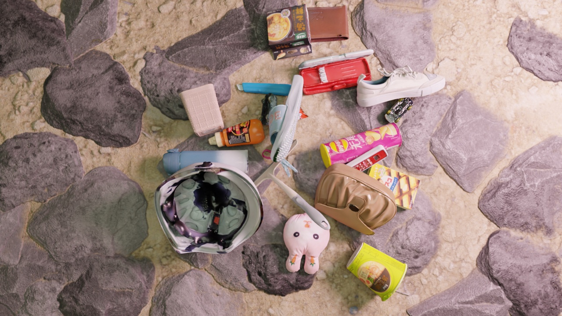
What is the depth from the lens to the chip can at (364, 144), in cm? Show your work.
Opposite edges: (321, 157), (401, 133)
Physical size across the view ≈ 22.3 cm
Size in pixels = sqrt((401 - 321)^2 + (157 - 133)^2) = 84 px
Focal length ≈ 400 px
Depth = focal length * physical size / size in pixels = 400 * 22.3 / 84 = 106.2 cm
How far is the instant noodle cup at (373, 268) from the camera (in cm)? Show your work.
Opposite edges: (350, 257), (399, 285)
Physical size across the view ≈ 14.5 cm
Size in pixels = sqrt((399 - 350)^2 + (285 - 257)^2) = 56 px
Depth = focal length * physical size / size in pixels = 400 * 14.5 / 56 = 103.6 cm
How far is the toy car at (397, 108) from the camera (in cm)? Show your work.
Opposite edges: (410, 98), (387, 121)
Physical size across the view ≈ 9.1 cm
Size in pixels = sqrt((410 - 387)^2 + (121 - 98)^2) = 33 px
Depth = focal length * physical size / size in pixels = 400 * 9.1 / 33 = 110.3 cm
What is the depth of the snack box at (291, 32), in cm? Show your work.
Opposite edges: (284, 8), (292, 56)
Physical size across the view ≈ 13.7 cm
Size in pixels = sqrt((292 - 284)^2 + (56 - 8)^2) = 49 px
Depth = focal length * physical size / size in pixels = 400 * 13.7 / 49 = 111.8 cm
